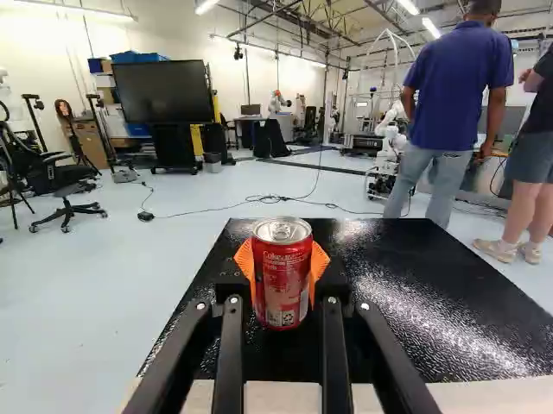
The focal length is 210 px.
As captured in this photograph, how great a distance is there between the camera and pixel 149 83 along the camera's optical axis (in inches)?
130.87

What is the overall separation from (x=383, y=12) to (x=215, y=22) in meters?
4.535

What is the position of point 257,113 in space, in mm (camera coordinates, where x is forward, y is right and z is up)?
(6535, -837, 3280)

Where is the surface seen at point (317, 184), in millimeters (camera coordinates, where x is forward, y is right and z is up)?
(3442, 553, 541)

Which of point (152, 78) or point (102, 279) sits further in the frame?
point (152, 78)

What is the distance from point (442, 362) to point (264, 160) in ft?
17.587

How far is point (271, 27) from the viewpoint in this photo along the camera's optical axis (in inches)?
244.49

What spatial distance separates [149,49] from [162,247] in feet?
18.515

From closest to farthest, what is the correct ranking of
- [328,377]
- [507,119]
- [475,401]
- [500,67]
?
1. [328,377]
2. [475,401]
3. [500,67]
4. [507,119]

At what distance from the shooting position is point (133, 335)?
1.054 metres

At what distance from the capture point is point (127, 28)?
4441 mm

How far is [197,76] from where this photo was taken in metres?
3.237

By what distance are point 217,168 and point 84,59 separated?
3808 mm

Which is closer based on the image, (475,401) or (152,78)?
(475,401)

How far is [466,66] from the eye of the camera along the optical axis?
4.035 feet

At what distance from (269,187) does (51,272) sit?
2493 mm

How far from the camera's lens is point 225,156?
460.9cm

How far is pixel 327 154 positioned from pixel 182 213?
4.589 metres

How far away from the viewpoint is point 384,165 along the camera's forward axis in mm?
2716

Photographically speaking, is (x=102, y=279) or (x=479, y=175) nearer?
(x=102, y=279)

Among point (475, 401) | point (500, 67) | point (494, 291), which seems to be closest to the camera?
point (475, 401)

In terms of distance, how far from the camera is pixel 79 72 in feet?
14.049

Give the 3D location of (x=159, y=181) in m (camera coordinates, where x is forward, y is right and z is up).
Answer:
(3.664, -2.219, 0.625)
